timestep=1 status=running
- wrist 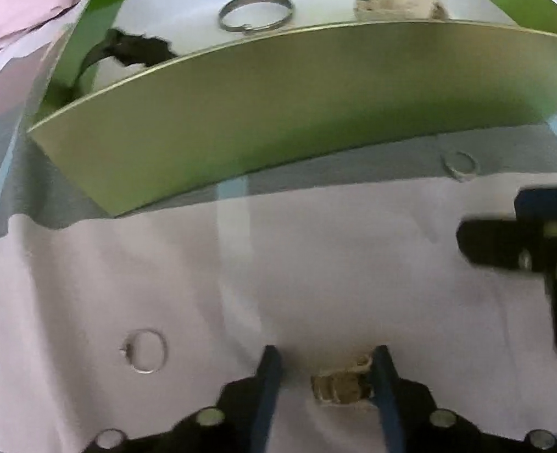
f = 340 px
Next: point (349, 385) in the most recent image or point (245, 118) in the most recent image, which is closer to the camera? point (349, 385) in the most recent image
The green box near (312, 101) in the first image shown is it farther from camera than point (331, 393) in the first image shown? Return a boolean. true
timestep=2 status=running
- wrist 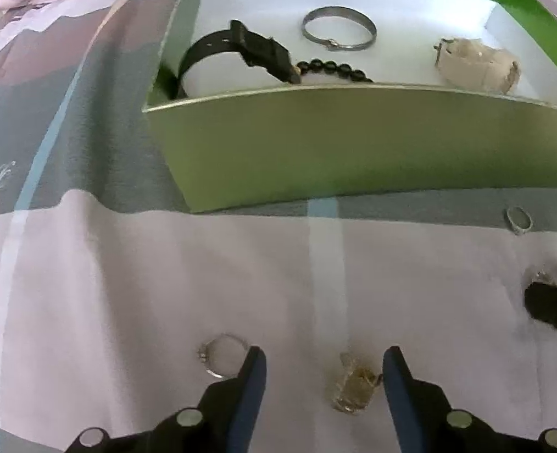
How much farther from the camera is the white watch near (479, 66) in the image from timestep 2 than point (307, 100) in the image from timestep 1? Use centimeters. 5.0 cm
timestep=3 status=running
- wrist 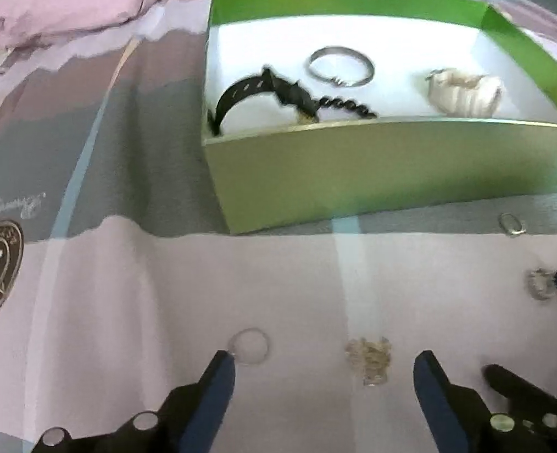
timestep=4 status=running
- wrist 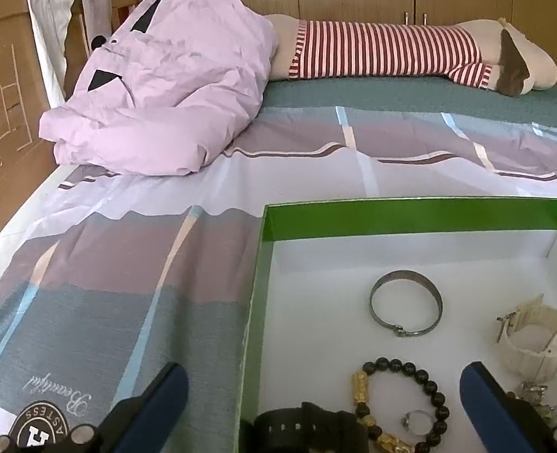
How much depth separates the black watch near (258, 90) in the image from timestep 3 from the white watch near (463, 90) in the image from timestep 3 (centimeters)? 6.3 cm
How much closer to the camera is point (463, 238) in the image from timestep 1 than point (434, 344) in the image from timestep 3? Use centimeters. 3.5 cm
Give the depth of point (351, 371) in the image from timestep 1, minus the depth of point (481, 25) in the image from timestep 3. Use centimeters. -15.8 cm
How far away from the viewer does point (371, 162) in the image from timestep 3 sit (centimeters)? 15.3 cm
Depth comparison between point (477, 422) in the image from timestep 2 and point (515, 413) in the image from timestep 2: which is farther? point (515, 413) in the image from timestep 2
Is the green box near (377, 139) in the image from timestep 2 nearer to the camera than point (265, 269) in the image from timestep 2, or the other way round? the green box near (377, 139) in the image from timestep 2
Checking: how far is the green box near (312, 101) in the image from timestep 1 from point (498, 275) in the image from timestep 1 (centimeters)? 10.9 cm
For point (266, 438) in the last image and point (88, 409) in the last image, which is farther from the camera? point (88, 409) in the last image
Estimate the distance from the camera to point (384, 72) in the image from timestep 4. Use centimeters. 81.7 cm
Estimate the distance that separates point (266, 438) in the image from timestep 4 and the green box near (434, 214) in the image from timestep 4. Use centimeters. 20.1 cm
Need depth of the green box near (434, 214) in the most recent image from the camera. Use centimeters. 24.3 cm
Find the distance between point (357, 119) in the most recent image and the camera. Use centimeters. 54.7 cm
